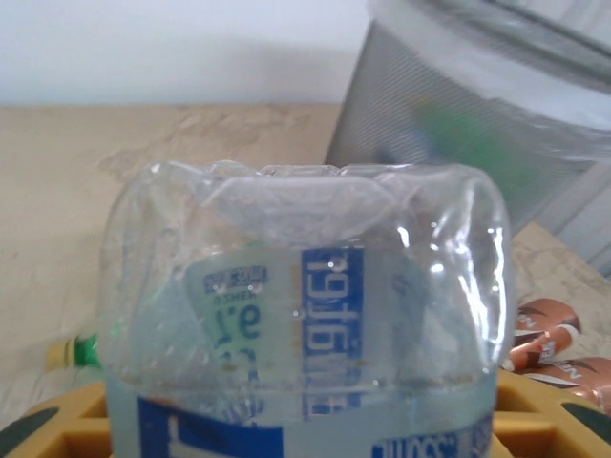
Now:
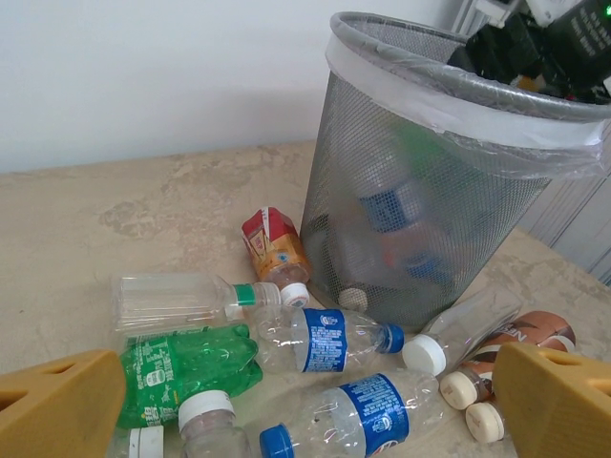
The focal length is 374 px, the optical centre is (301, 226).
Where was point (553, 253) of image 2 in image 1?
[557, 242]
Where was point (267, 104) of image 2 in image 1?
[282, 59]
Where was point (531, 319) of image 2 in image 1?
[539, 306]
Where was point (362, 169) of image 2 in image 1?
[395, 135]
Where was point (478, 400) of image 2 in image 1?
hidden
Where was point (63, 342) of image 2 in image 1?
[60, 292]
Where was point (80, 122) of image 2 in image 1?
[81, 57]
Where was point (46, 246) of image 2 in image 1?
[41, 189]
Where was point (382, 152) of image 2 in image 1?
[422, 118]
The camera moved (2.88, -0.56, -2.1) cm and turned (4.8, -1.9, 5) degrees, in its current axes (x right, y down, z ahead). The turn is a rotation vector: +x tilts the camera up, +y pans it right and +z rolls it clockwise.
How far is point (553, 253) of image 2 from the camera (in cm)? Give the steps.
In image 1: (557, 242)
Lens distortion: small
Corrected for the turn = (557, 242) rotated by (-4.8, 1.9, -5) degrees = (579, 251)
Shift in x = 579 - 553 = 26 px
Pixels from centre = 579 - 301 = 278 px
Depth = (focal length · move right - pixels from centre · move ahead) / shift = (374 · 2.88 - 278 · (-2.1)) / 26 = (1077.12 - (-583.8)) / 26 = 1660.92 / 26 = 63.9 cm
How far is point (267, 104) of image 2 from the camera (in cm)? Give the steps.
In image 1: (282, 59)
Lens distortion: small
Corrected for the turn = (282, 59) rotated by (-4.8, 1.9, -5) degrees = (282, 97)
Shift in x = 282 - 267 = 15 px
Pixels from centre = 282 - 301 = -19 px
Depth = (focal length · move right - pixels from centre · move ahead) / shift = (374 · 2.88 - (-19) · (-2.1)) / 15 = (1077.12 - 39.9) / 15 = 1037.22 / 15 = 69.1 cm
